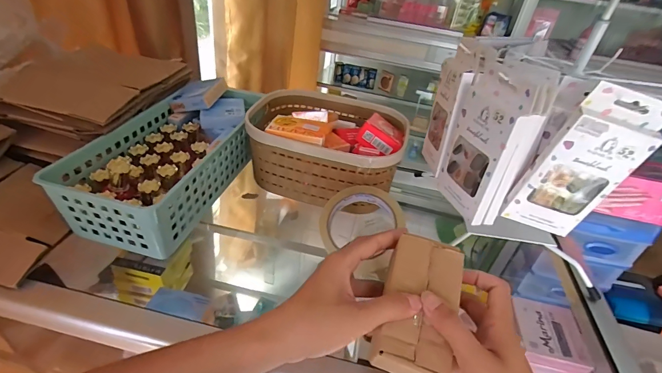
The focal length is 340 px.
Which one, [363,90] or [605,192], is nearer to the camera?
[605,192]

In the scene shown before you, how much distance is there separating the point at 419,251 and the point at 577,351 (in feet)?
0.898

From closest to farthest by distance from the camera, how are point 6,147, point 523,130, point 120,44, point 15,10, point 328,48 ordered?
1. point 523,130
2. point 6,147
3. point 15,10
4. point 120,44
5. point 328,48

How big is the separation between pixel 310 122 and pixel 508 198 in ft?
0.804

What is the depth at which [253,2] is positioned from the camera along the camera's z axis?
3.191 feet

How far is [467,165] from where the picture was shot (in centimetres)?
34.2

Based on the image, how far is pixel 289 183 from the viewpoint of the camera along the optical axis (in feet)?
1.508

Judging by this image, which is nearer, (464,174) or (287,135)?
(464,174)

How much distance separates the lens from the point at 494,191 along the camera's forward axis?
31.9cm

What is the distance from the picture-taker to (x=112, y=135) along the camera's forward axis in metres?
0.410

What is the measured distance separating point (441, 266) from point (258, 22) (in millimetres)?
972

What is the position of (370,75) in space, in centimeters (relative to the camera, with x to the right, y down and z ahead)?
(20.3, -56.9, 173.9)

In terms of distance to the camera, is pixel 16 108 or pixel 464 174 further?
pixel 16 108

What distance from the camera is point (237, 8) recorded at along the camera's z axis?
3.175 feet

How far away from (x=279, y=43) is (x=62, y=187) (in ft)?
3.005

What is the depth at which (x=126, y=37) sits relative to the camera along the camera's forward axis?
0.696 meters

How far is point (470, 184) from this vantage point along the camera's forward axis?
34.1cm

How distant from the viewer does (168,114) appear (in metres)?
0.497

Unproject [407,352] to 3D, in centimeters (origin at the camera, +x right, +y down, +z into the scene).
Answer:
(5.5, 11.8, 24.2)

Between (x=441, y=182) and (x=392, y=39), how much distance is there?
143.2 cm

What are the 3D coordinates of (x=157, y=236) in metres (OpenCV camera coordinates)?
(-0.178, 0.051, 0.350)

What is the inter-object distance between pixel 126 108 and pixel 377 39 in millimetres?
1397

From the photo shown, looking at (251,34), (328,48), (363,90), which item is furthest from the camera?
(363,90)
